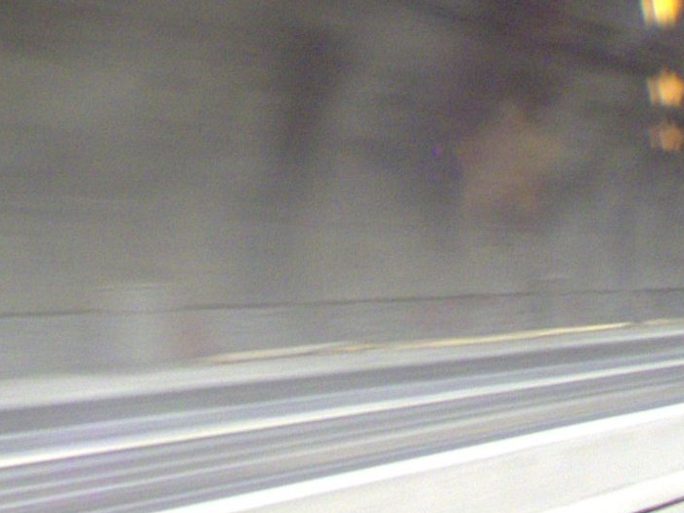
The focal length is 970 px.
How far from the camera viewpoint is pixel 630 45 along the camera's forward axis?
18.4 metres

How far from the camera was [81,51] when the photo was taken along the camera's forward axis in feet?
36.2

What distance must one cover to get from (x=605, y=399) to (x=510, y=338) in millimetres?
6415

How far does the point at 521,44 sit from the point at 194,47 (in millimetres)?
6386

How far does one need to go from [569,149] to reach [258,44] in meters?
8.49

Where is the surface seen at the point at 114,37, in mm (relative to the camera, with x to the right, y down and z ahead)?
(-2697, -2495, 11244)

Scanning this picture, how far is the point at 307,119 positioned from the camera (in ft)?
46.1

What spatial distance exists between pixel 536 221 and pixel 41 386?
38.3 ft

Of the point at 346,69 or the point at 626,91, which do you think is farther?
the point at 626,91

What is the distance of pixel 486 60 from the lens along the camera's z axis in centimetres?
1603

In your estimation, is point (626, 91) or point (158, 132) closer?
point (158, 132)

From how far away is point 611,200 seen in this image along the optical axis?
829 inches

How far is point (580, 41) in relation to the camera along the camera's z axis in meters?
17.4

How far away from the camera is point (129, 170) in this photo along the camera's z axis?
1215 cm

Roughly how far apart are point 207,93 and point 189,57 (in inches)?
25.5

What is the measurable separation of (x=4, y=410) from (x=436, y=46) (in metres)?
8.95

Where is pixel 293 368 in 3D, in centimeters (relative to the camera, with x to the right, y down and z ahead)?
(-63, 134, 1206)

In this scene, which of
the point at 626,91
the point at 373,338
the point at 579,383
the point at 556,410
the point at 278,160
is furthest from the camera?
the point at 626,91

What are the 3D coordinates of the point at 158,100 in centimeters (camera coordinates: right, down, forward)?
(-234, -192, 1214)

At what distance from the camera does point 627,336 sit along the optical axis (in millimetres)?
18278

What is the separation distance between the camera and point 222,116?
12947 millimetres

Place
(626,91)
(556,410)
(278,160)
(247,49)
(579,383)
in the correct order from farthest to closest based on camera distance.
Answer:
(626,91)
(278,160)
(247,49)
(579,383)
(556,410)

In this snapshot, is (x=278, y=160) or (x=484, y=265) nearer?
(x=278, y=160)
